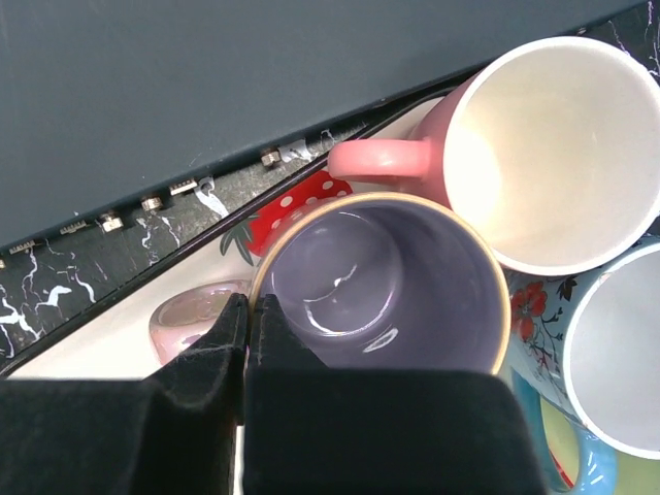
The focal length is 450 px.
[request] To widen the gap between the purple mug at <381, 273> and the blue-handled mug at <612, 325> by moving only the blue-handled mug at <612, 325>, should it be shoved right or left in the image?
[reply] Right.
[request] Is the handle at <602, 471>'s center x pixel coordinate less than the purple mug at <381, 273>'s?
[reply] No.
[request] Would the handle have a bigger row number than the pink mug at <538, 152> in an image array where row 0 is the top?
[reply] Yes.
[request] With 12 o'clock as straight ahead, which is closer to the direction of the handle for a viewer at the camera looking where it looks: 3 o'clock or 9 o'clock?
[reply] 3 o'clock.
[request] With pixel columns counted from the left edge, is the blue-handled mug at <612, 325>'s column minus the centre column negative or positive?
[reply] Positive.
